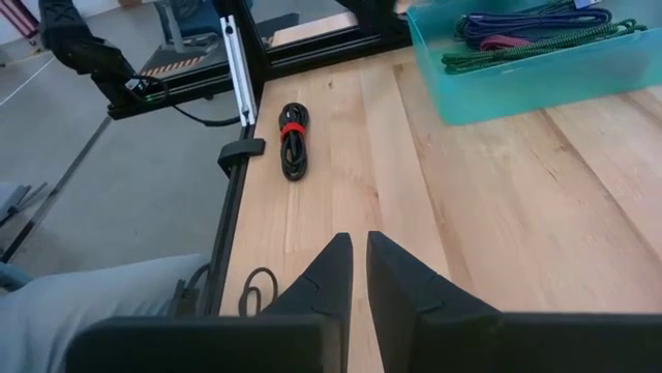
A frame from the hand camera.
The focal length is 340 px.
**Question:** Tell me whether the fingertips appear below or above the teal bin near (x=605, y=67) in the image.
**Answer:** below

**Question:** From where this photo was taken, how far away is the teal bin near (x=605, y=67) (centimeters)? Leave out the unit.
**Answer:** 31.3

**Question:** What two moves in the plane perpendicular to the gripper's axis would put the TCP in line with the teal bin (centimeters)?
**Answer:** 24.9 to the right and 5.2 up

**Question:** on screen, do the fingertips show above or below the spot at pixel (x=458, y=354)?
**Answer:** above

